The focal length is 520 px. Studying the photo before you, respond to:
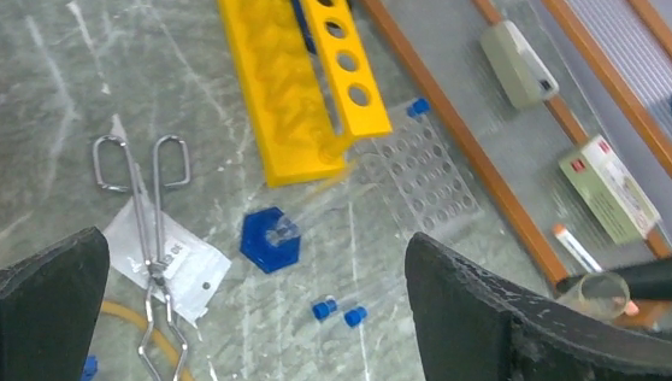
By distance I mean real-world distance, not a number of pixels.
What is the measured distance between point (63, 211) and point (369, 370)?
0.278 meters

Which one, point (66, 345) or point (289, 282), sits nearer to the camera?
point (66, 345)

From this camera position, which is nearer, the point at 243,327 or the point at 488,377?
the point at 488,377

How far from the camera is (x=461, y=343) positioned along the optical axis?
4.22 inches

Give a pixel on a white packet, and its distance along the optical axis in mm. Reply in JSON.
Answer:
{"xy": [187, 270], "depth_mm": 395}

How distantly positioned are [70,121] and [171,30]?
0.132m

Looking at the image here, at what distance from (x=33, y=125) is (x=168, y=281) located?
0.526ft

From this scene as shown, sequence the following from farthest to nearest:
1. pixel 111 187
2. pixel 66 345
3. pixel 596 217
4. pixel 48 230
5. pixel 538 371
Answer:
pixel 596 217 > pixel 111 187 > pixel 48 230 > pixel 66 345 > pixel 538 371

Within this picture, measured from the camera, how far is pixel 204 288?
39.8cm

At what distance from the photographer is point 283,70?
1.561 feet

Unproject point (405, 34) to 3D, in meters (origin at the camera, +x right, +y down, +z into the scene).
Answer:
(0.077, -0.177, 0.598)

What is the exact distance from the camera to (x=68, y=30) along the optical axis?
1.366 ft

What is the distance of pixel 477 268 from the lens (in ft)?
0.387

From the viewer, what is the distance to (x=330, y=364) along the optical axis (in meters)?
0.430

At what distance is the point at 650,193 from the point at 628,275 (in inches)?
20.14

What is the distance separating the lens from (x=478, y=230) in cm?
55.8

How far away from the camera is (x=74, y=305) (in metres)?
0.118

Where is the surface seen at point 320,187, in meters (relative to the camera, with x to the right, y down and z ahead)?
(-0.015, -0.003, 0.484)

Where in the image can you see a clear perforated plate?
(423, 170)
